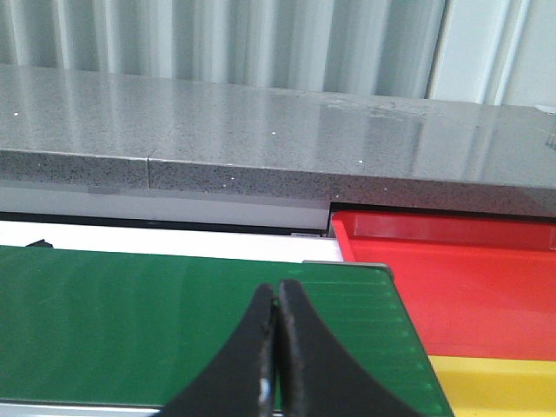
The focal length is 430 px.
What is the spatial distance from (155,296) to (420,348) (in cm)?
18.6

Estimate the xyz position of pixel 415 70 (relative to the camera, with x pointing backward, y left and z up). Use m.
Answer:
(-1.022, -0.333, 0.303)

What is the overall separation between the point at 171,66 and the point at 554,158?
76.3 centimetres

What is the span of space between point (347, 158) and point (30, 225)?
0.409 m

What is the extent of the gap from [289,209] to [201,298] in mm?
249

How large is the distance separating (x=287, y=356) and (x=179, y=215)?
1.565 feet

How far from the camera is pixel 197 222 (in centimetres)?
55.2

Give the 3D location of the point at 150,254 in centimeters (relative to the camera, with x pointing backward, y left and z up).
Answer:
(-35.7, 10.4, -4.7)

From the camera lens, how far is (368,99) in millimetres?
984

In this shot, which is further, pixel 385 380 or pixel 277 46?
pixel 277 46

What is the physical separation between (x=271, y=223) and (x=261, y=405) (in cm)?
49.0

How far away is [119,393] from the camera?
0.758ft

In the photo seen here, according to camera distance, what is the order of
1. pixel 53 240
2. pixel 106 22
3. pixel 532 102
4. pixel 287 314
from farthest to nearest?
1. pixel 532 102
2. pixel 106 22
3. pixel 53 240
4. pixel 287 314

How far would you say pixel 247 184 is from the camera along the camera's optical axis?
0.511 meters

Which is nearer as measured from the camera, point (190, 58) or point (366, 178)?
point (366, 178)

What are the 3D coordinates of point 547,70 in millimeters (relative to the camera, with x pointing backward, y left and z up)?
(-1024, -646, 303)

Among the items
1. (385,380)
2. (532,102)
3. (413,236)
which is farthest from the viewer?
(532,102)

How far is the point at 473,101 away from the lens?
3.449ft

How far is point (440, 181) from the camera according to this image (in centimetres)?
51.6

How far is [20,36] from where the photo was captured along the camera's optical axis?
0.937 m

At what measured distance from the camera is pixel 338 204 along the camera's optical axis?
539 millimetres

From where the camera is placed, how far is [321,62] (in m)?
0.996
